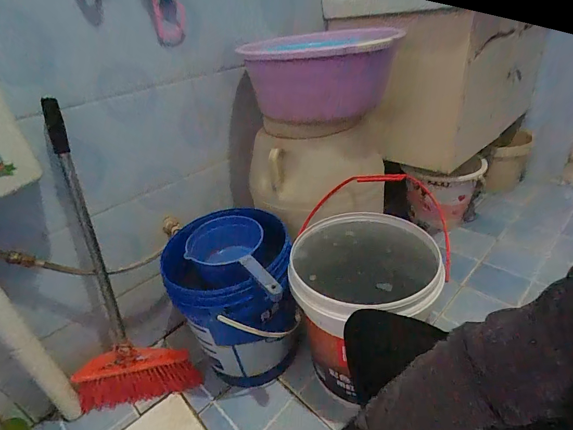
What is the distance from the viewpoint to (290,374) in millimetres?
846

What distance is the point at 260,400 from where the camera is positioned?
83.2 centimetres

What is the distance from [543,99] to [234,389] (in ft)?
5.158

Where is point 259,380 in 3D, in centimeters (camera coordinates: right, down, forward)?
(-6.8, 42.6, 85.4)

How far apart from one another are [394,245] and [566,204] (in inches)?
44.96

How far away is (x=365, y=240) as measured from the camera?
0.764 metres

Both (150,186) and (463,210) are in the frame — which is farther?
(463,210)

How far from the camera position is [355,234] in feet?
2.577

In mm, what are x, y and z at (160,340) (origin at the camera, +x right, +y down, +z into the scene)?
(-389, 384, 1016)

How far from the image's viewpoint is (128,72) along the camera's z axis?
702mm

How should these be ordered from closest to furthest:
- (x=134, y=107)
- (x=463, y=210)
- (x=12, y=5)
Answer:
(x=12, y=5) → (x=134, y=107) → (x=463, y=210)

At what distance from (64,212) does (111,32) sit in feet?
1.261

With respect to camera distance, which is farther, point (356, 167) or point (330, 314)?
point (356, 167)

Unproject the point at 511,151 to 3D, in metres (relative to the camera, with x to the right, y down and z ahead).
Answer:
(0.948, -0.269, 1.395)

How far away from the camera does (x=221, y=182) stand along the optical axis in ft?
3.222

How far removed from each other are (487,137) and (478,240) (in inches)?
16.21

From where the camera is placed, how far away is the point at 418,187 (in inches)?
46.74

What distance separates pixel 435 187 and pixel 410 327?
0.839 metres

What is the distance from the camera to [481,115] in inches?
48.49

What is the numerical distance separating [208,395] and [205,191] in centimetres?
55.1

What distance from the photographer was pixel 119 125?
2.602ft

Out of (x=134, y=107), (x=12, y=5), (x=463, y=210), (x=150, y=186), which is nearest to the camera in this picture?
(x=12, y=5)

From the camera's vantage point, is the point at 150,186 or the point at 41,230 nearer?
the point at 41,230
